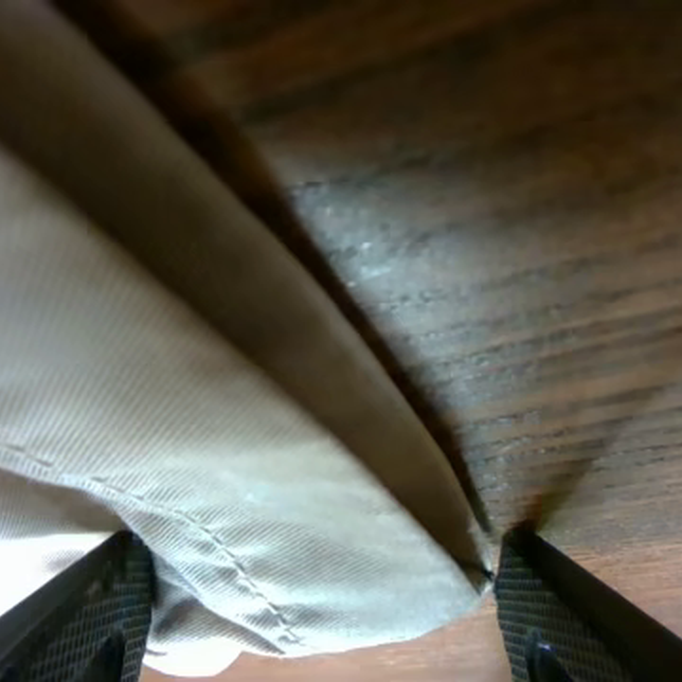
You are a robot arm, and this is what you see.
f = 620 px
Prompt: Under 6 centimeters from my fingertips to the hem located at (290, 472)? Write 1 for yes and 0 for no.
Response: 1

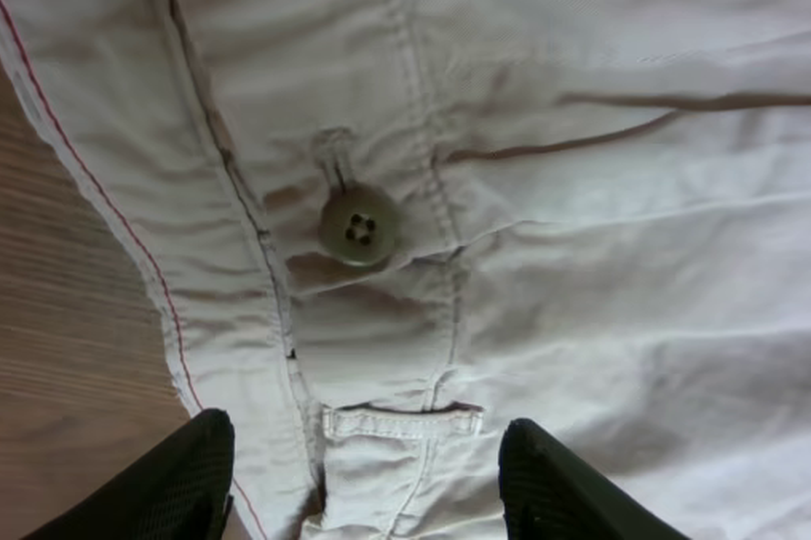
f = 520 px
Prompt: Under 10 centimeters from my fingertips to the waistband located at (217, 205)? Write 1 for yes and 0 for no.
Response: 1

